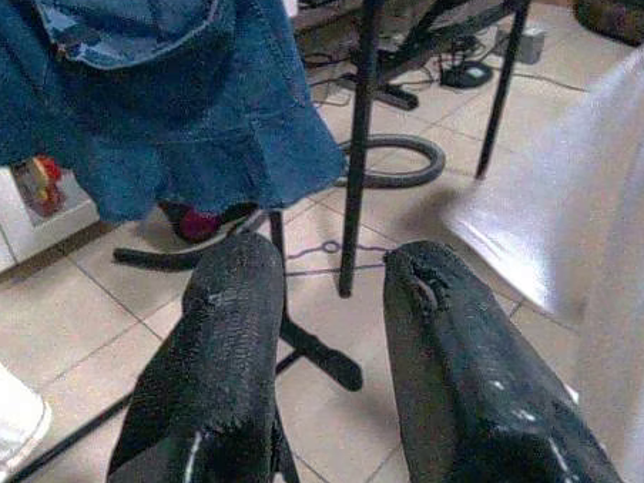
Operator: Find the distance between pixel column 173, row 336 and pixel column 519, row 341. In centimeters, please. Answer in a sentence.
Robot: It's about 4.2 centimetres.
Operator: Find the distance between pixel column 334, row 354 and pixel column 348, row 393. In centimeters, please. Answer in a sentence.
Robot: It's about 7.7 centimetres.
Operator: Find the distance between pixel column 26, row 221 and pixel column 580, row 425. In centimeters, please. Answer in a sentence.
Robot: It's about 138.6 centimetres.
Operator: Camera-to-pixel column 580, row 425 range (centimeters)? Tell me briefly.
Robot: Roughly 6.3 centimetres from the viewpoint.
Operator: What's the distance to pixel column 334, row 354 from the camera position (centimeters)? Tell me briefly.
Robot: Looks like 108.6 centimetres.
